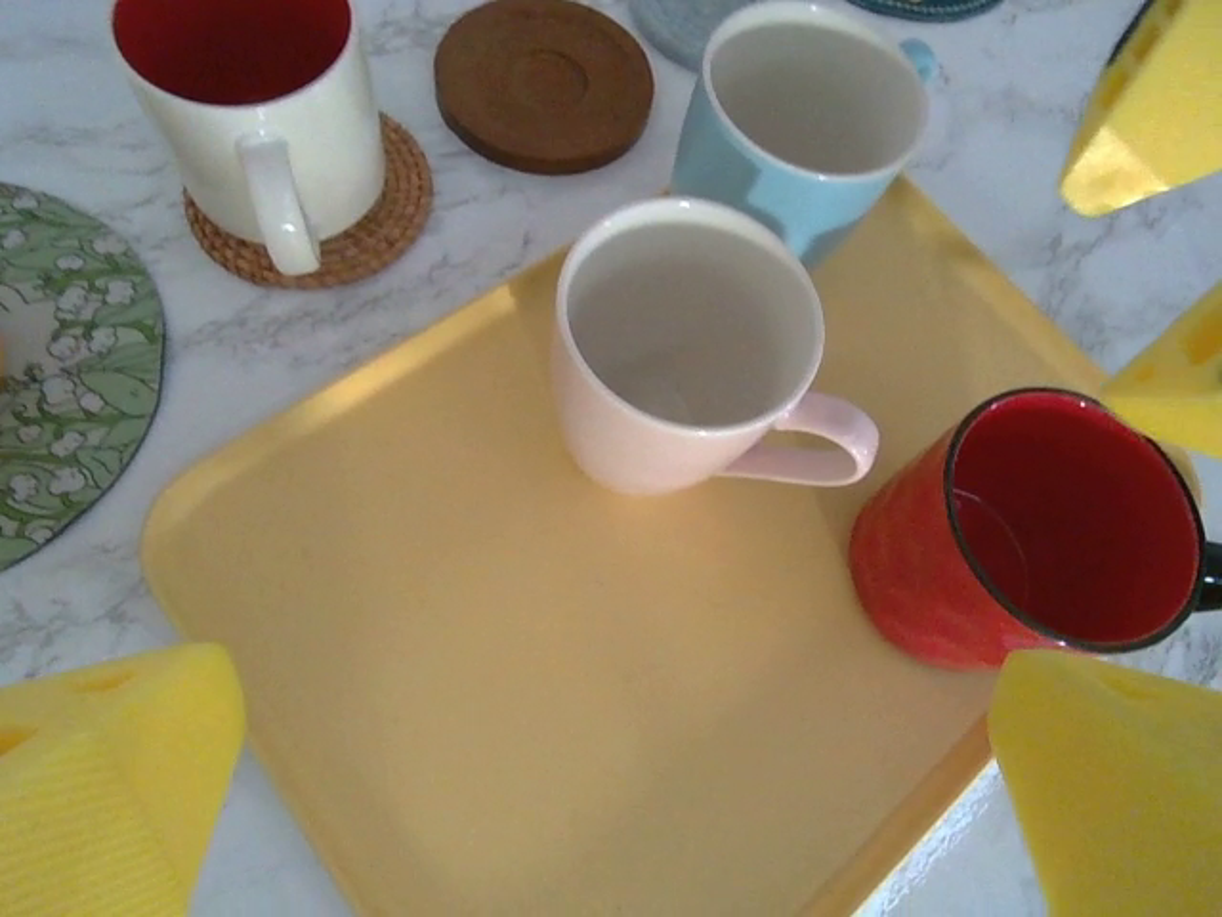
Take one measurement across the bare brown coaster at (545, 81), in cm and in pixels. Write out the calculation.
Physical size ≈ 10.9 cm
Opposite edges: (434, 87), (653, 87)
Apparent size = 653 − 434 = 219 px
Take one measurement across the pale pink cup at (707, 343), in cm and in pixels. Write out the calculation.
Physical size ≈ 8.2 cm
Opposite edges: (552, 350), (823, 338)
Apparent size = √((823 − 552)² + (350 − 338)²) = 271 px
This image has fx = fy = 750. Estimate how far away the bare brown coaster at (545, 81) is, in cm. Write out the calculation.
Depth = focal length × physical size ÷ apparent size = 750 × 10.9 ÷ 219 = 37.3 cm
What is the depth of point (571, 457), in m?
0.309
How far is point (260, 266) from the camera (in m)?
0.317
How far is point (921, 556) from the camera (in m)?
0.249
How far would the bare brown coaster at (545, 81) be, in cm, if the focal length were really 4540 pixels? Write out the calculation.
Depth = focal length × physical size ÷ apparent size = 4540 × 10.9 ÷ 219 = 226.0 cm
